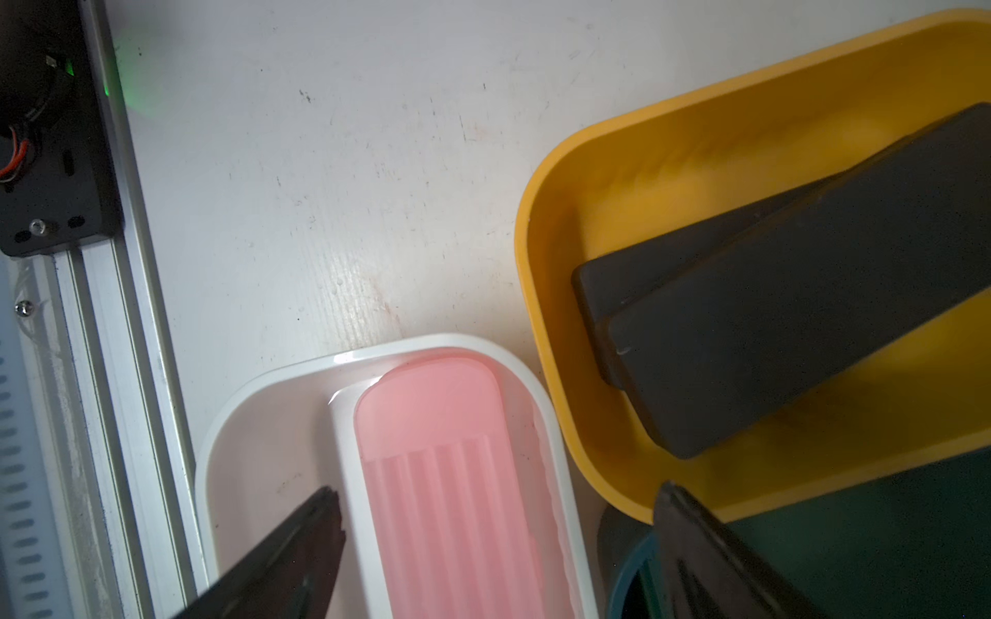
Is the target, the yellow box at (772, 130), left or right of where the fingers are?
right
how should u move the fingers to reach the pink case at (452, 532) (side, height, depth)
Use centimetres.
left: 2.5cm, down: 10.0cm, forward: 5.6cm
how far ahead of the gripper tips is the yellow box at (772, 130) along its axis
Use centimetres.
15.7cm
camera view, up or down, to get the fingers pointed at the yellow box at (772, 130)
up
